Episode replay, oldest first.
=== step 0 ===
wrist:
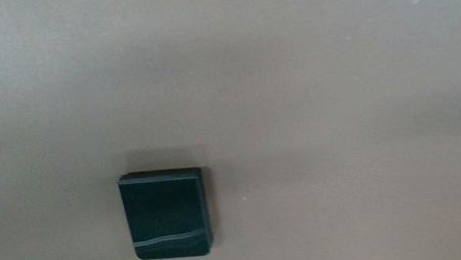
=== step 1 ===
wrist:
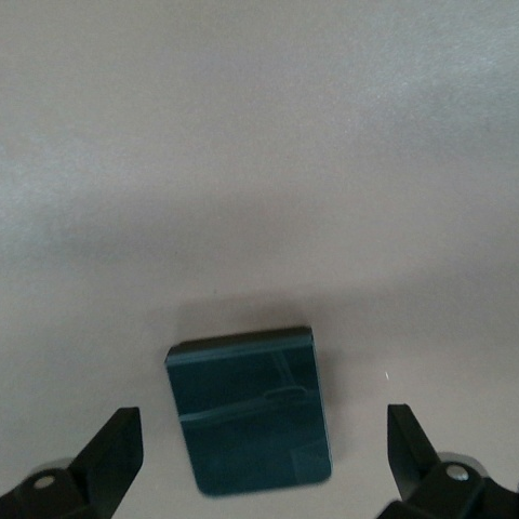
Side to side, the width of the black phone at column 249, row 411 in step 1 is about 6.9 cm.
